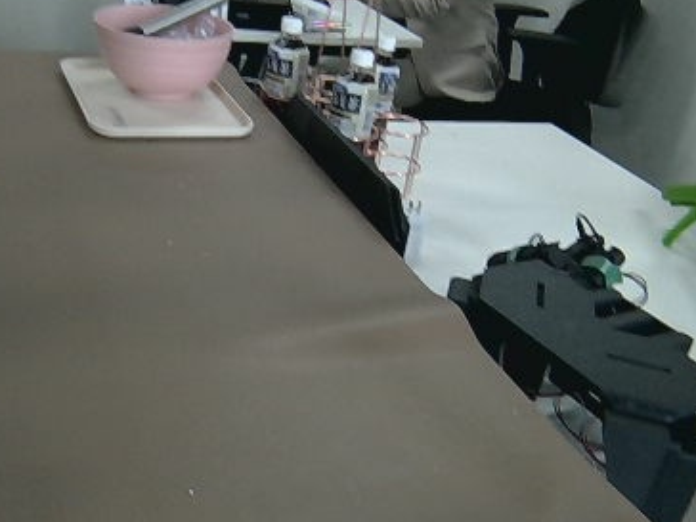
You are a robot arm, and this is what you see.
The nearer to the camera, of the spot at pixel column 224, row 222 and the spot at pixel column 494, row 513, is the spot at pixel column 494, row 513.
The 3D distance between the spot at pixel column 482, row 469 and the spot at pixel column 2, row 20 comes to 1649 millimeters.
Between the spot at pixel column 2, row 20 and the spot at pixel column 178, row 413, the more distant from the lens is the spot at pixel column 2, row 20.
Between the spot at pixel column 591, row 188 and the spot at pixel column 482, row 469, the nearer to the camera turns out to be the spot at pixel column 482, row 469.
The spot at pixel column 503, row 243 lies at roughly 1244 millimeters from the camera.
